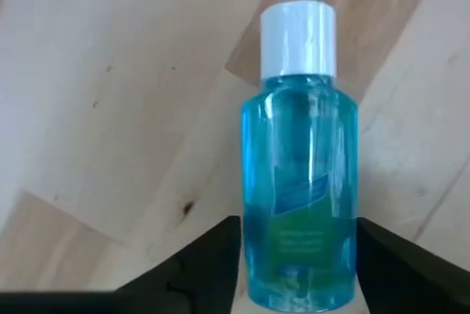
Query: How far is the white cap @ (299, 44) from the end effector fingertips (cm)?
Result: ~5.9cm
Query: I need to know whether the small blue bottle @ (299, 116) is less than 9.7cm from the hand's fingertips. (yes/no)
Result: yes
